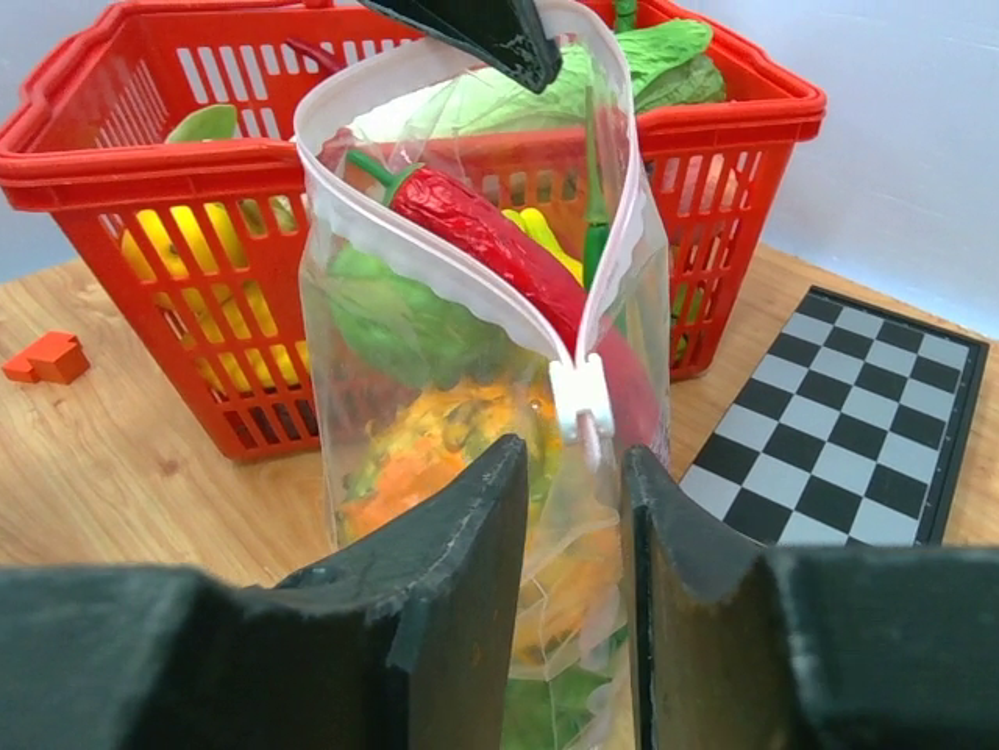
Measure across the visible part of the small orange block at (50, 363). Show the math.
Real span ≈ 5.2 cm
Endpoints: (24, 382), (79, 343)
Span in pixels = √((79 - 24)² + (382 - 343)²) = 67 px
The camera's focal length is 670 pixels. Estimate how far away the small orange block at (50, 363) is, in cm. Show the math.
Depth = focal length × real span / span in pixels = 670 × 5.2 / 67 = 52.0 cm
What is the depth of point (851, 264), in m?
0.723
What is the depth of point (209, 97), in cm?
55.1
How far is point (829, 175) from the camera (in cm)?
69.3
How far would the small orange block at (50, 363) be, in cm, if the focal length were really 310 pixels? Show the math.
Depth = focal length × real span / span in pixels = 310 × 5.2 / 67 = 24.1 cm
